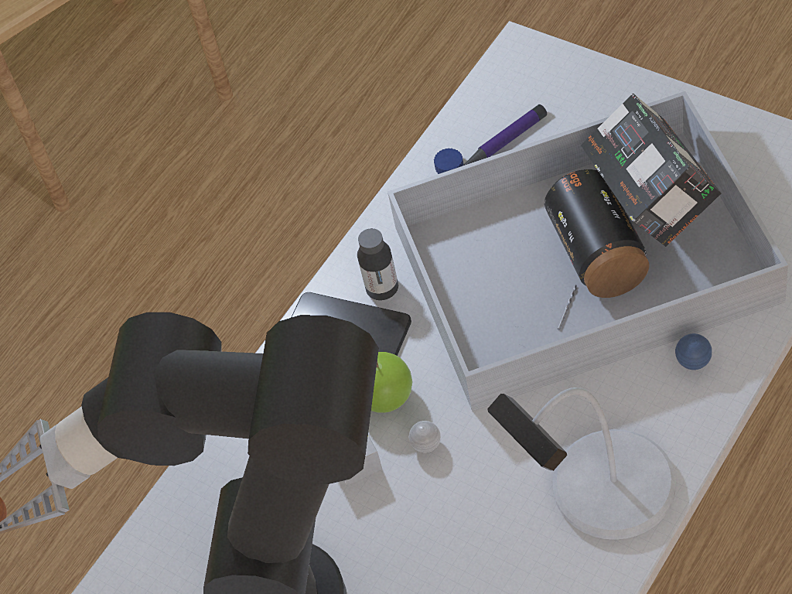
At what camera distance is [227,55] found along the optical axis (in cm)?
345.9

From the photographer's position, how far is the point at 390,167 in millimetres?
3233

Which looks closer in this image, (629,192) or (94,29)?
(629,192)

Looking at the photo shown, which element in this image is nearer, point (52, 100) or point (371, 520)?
point (371, 520)

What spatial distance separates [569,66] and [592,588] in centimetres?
78.0

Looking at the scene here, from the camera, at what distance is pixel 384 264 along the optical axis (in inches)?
84.73

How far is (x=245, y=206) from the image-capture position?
3225mm

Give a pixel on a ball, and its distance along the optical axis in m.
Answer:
(693,351), 2.052 m

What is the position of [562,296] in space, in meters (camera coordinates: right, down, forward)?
(0.204, 0.000, 2.168)

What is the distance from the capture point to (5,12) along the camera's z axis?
293.9 centimetres

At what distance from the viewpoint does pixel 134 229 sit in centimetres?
323.0

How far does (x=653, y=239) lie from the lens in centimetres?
220.0

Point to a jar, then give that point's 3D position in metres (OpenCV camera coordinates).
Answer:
(596, 233), at (0.240, -0.075, 2.110)

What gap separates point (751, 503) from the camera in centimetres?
273.4

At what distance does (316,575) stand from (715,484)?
3.278 ft

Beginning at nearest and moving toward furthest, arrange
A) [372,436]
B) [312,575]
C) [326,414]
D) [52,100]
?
[326,414] → [312,575] → [372,436] → [52,100]

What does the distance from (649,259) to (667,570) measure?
0.69 metres

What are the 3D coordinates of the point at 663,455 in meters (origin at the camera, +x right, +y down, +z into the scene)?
(0.304, 0.179, 2.003)

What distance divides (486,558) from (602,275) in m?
0.37
